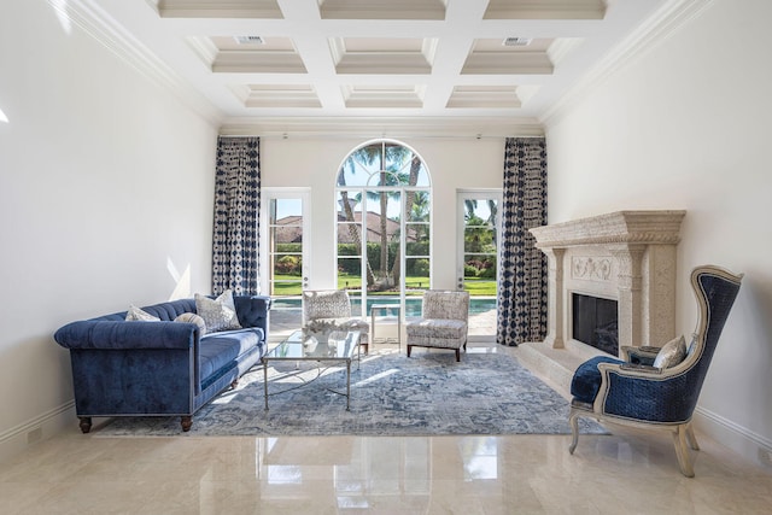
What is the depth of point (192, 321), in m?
3.81
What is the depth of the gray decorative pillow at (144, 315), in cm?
343.0
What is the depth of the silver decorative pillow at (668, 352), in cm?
270.5
